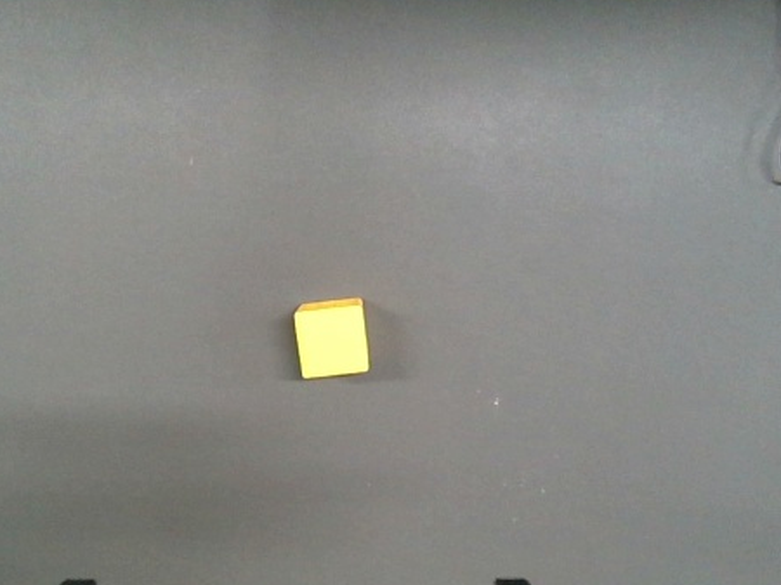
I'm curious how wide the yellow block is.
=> 5.4 centimeters
